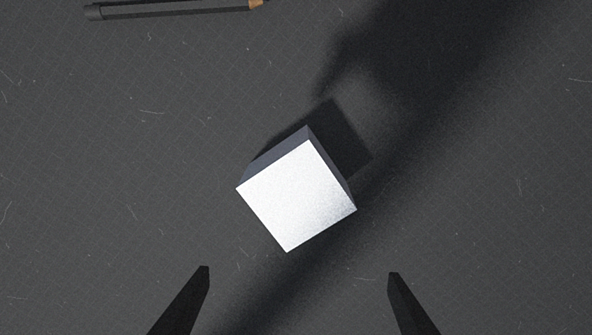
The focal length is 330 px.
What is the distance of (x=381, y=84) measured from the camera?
0.260 meters

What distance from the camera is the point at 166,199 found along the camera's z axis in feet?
0.957

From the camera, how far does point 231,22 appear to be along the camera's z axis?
9.78 inches

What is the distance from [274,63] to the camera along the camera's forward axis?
0.257 metres

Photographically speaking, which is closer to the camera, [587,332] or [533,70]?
[533,70]

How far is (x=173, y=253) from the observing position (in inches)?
12.11

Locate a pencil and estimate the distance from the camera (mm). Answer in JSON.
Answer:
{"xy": [165, 8], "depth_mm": 237}

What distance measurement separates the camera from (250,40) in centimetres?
25.2

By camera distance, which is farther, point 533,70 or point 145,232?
point 145,232

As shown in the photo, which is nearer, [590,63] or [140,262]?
[590,63]

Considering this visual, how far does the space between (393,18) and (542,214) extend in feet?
0.708

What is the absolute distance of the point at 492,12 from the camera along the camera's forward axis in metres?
0.244

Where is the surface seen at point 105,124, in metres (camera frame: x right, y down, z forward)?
(-0.159, -0.036, 0.273)

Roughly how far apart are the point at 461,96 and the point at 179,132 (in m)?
0.232

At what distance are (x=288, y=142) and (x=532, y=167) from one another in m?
0.209

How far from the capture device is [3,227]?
302 mm

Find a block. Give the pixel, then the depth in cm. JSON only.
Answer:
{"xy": [296, 190], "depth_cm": 22.3}

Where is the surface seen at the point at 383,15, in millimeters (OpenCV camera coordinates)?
(66, -114, 246)

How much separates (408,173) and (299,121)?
104 mm
